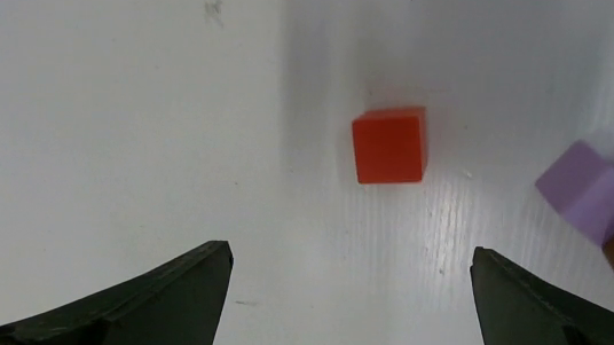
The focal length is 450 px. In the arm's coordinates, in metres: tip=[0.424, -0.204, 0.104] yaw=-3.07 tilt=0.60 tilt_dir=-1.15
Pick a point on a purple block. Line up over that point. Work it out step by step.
Purple block: at (589, 191)
Where the gripper would land: (396, 185)
Gap right in the image ~ 0.087 m
Gap up in the image ~ 0.010 m
Image right, in the arm's axes = (cos(yaw), sin(yaw)) = (cos(-3.07), sin(-3.07)) = (-0.997, -0.072)
Image up, in the arm's axes = (-sin(yaw), cos(yaw)) = (0.072, -0.997)
Move = gap right * image right + gap up * image up = 0.087 * (-0.997, -0.072) + 0.010 * (0.072, -0.997) = (-0.086, -0.016) m
New position = tip + move = (0.424, -0.204) + (-0.086, -0.016) = (0.338, -0.220) m
Distance to move = sqrt((-0.086)**2 + (-0.016)**2) = 0.087 m
Lined up before the move (within 0.02 m)? 0.087 >= 0.02, so no
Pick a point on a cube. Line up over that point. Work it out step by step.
Cube: at (391, 144)
Where the gripper would land: (396, 185)
Gap right in the image ~ 0.003 m
Gap up in the image ~ 0.027 m
Image right, in the arm's axes = (cos(yaw), sin(yaw)) = (cos(-3.07), sin(-3.07)) = (-0.997, -0.072)
Image up, in the arm's axes = (-sin(yaw), cos(yaw)) = (0.072, -0.997)
Move = gap right * image right + gap up * image up = 0.003 * (-0.997, -0.072) + 0.027 * (0.072, -0.997) = (-0.001, -0.027) m
New position = tip + move = (0.424, -0.204) + (-0.001, -0.027) = (0.423, -0.231) m
Distance to move = sqrt((-0.001)**2 + (-0.027)**2) = 0.027 m
Lined up before the move (within 0.02 m)? 0.027 >= 0.02, so no
